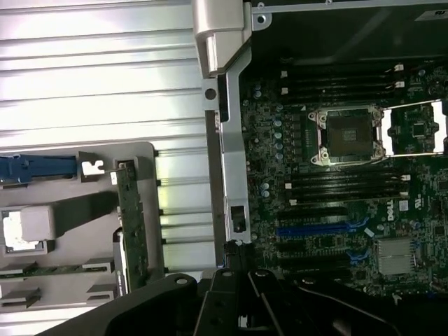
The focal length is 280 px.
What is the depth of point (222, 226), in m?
0.353
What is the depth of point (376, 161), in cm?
34.8
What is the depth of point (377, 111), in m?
0.344
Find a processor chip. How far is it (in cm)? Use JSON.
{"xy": [351, 139], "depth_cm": 34.8}
